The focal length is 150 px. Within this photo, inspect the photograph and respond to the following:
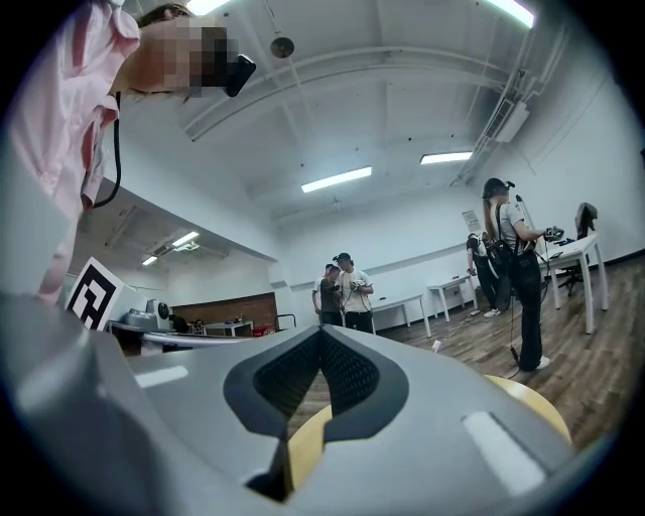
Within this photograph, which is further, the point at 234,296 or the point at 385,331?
the point at 234,296

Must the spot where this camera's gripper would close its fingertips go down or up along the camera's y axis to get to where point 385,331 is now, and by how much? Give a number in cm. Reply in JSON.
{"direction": "down", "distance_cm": 157.0}

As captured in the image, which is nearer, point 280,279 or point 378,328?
point 378,328

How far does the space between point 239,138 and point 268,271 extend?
2794mm

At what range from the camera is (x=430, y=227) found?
3.126 m

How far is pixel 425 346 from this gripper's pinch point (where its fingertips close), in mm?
2550

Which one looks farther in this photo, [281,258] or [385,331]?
[281,258]

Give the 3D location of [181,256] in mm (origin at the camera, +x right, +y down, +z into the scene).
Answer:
(-5643, 44, 4808)

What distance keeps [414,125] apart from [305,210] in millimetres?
2816

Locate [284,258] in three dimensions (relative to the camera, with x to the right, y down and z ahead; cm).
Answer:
(-95.9, 7.8, 375.0)

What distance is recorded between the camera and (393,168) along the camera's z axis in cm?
286.4

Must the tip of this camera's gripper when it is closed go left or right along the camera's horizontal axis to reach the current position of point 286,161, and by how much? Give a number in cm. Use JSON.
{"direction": "left", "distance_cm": 63.7}

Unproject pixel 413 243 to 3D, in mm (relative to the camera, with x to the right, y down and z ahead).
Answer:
(2076, -275, 3177)

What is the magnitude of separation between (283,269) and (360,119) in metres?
3.323

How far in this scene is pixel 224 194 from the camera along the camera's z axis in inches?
83.28

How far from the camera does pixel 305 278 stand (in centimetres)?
354.4

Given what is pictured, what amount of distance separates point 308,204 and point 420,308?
350.2 cm

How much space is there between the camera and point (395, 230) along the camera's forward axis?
3.325 m

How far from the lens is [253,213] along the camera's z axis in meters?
2.896

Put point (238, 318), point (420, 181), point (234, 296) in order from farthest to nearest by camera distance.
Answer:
point (234, 296) > point (238, 318) > point (420, 181)

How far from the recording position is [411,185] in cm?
310.5

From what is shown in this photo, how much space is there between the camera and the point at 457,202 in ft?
9.958

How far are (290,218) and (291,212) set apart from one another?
179 millimetres

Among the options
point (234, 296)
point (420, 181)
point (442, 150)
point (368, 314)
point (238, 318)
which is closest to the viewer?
point (368, 314)

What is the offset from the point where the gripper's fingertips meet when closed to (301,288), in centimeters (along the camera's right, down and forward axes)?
(-49.3, 73.8, 343.0)

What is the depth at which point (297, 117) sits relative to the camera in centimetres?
171.3

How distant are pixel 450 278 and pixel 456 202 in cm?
197.3
